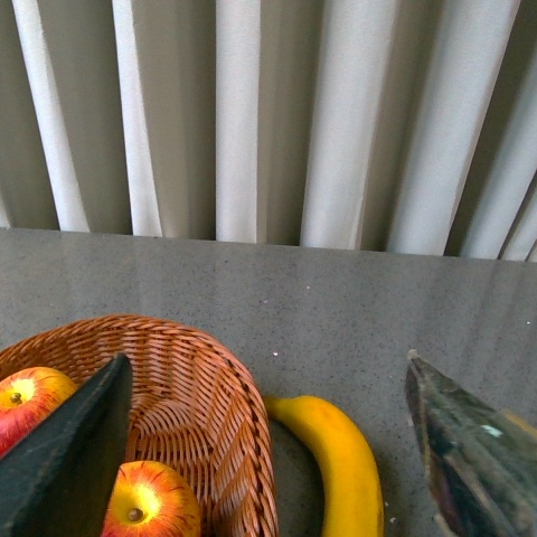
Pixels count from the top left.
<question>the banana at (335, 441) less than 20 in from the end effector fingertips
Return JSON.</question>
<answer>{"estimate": true}</answer>
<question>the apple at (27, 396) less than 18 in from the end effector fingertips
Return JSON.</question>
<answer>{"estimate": true}</answer>
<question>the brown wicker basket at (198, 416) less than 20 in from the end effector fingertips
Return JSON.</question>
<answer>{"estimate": true}</answer>
